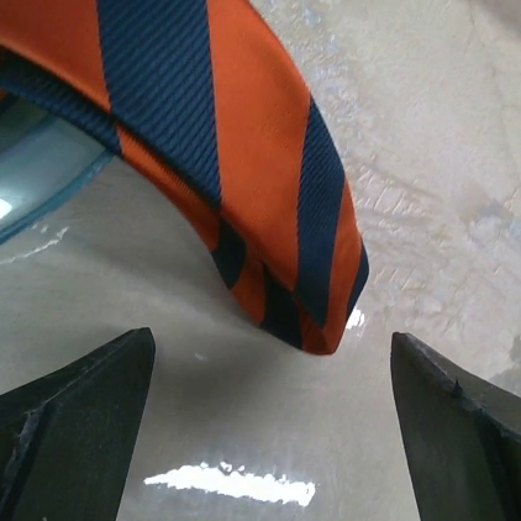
Should the hand be moved left or right to match up with the orange-and-navy diagonally striped fabric necktie?
left
